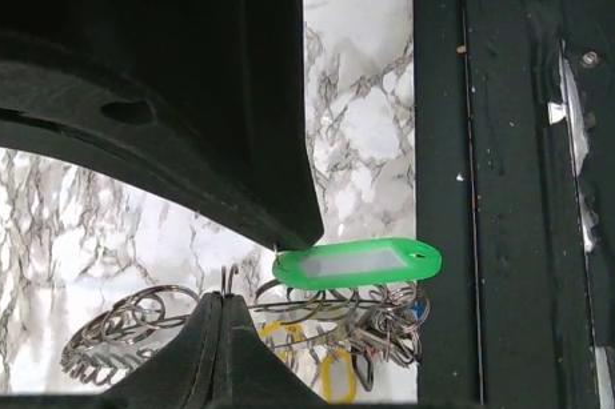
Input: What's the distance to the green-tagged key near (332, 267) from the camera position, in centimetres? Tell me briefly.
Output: In camera coordinates, the green-tagged key near (332, 267) has a depth of 14.6 cm.
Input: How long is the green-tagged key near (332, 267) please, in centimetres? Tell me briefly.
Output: The length of the green-tagged key near (332, 267) is about 4.6 cm.
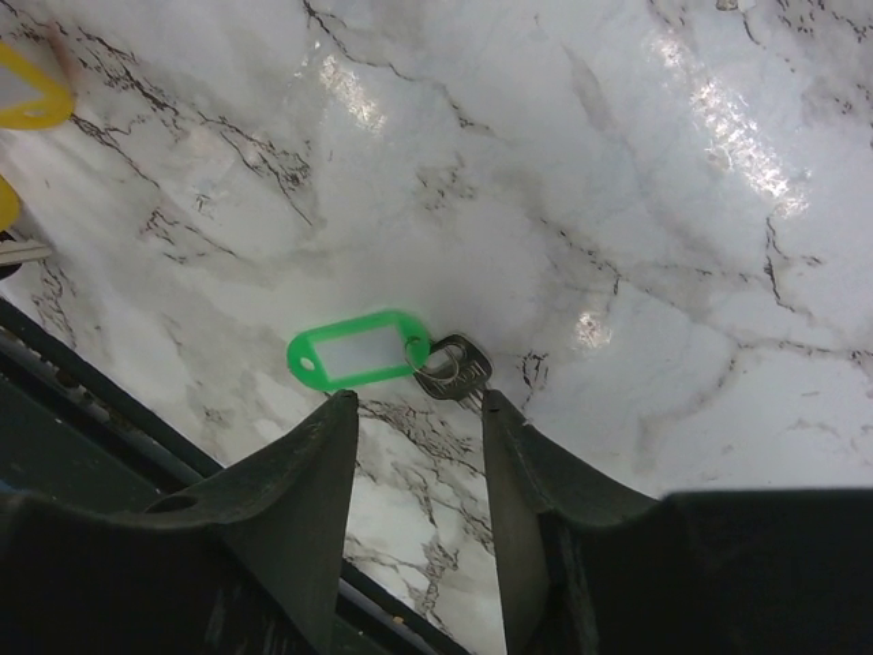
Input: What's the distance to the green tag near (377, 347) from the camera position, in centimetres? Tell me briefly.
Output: In camera coordinates, the green tag near (377, 347) has a depth of 16.6 cm.
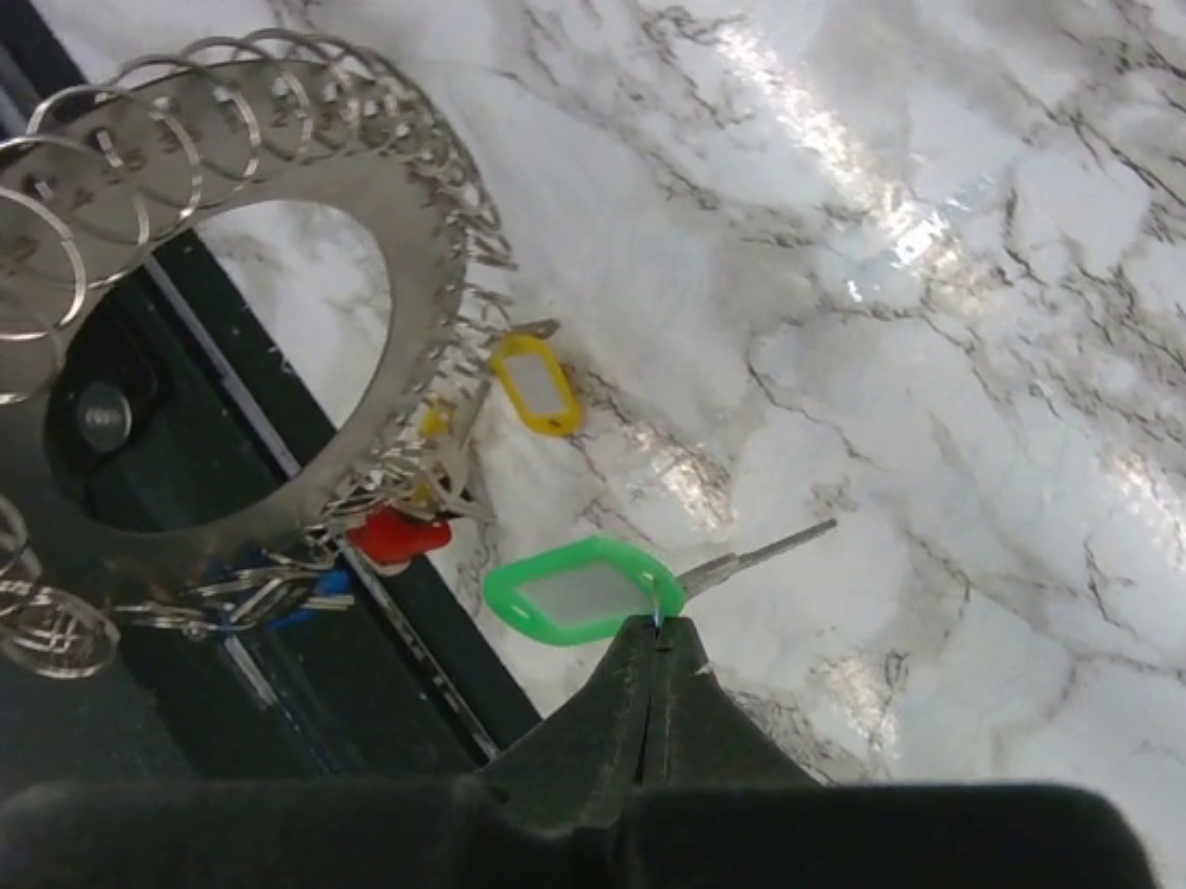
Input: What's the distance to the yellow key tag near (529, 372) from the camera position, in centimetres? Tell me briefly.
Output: In camera coordinates, the yellow key tag near (529, 372) has a depth of 30.2 cm.
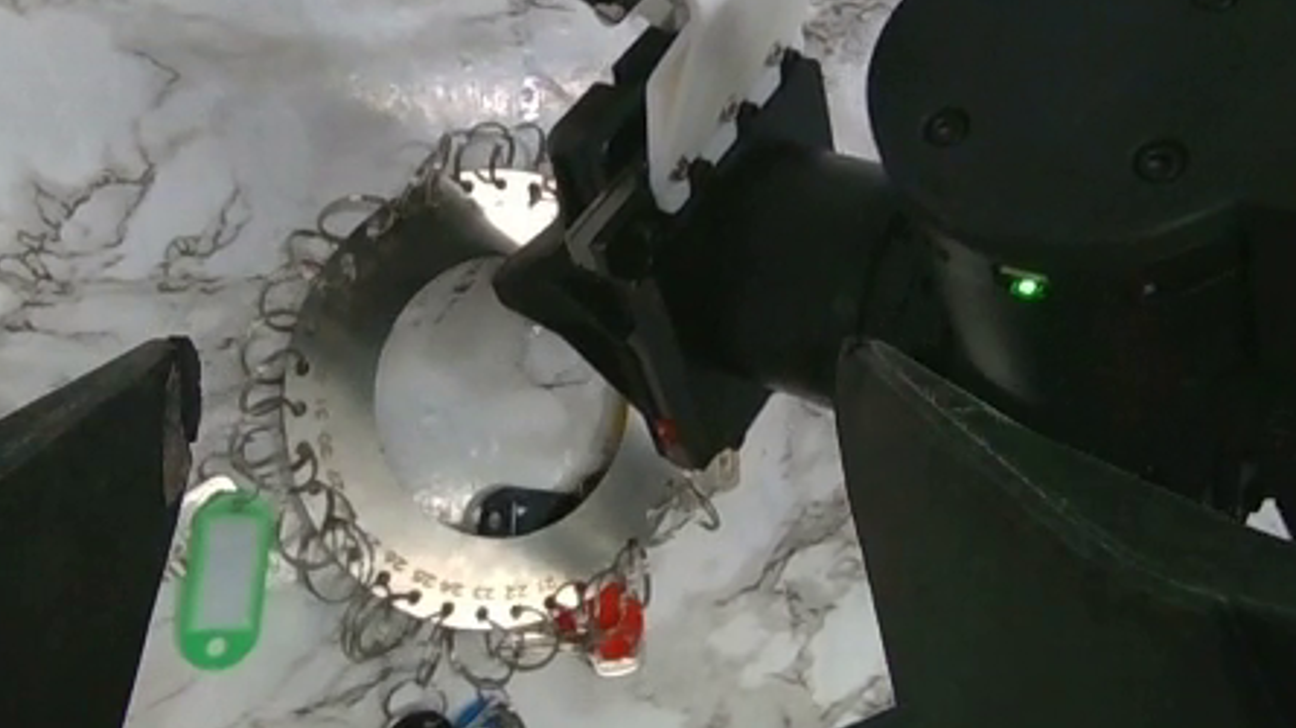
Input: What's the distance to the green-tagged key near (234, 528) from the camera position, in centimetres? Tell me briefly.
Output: In camera coordinates, the green-tagged key near (234, 528) has a depth of 31.7 cm.
